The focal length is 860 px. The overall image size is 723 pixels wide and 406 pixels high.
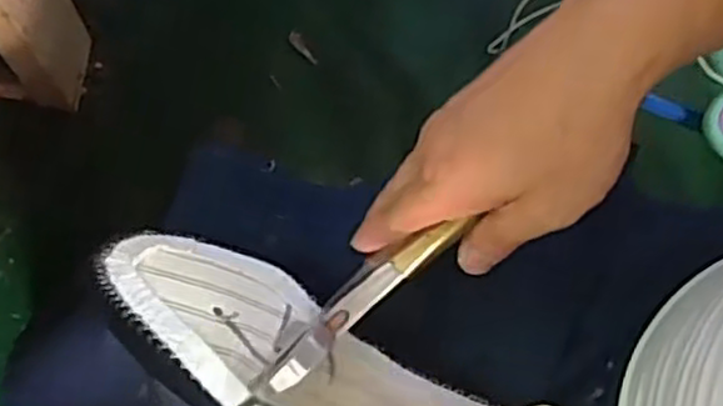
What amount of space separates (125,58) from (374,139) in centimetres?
32.3

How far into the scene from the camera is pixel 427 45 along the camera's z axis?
114.4cm

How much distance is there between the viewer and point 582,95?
33.7 cm

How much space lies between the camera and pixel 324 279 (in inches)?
18.27

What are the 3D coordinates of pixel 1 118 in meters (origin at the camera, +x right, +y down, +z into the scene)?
(-0.431, -0.102, 1.021)

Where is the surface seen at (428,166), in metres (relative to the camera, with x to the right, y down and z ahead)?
(0.028, -0.015, 0.364)

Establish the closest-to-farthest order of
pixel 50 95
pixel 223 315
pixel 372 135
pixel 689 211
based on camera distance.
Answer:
pixel 223 315 < pixel 689 211 < pixel 50 95 < pixel 372 135

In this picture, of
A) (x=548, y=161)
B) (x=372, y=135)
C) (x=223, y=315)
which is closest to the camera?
(x=548, y=161)

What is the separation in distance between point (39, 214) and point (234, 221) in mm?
616

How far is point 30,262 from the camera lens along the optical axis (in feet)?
3.315

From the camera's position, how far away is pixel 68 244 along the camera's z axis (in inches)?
40.15

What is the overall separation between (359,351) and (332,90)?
0.703 meters

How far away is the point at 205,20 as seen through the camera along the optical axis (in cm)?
107.7

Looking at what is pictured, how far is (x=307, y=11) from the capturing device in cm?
112.0

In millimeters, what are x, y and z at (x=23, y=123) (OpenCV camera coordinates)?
(-405, -96, 1022)

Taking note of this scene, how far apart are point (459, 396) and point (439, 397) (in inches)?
0.50

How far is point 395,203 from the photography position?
0.388 metres

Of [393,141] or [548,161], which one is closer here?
[548,161]

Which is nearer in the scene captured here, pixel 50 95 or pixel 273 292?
pixel 273 292

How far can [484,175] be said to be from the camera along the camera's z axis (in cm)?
35.0

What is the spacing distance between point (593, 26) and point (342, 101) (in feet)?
2.532

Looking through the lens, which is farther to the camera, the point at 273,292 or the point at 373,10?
the point at 373,10
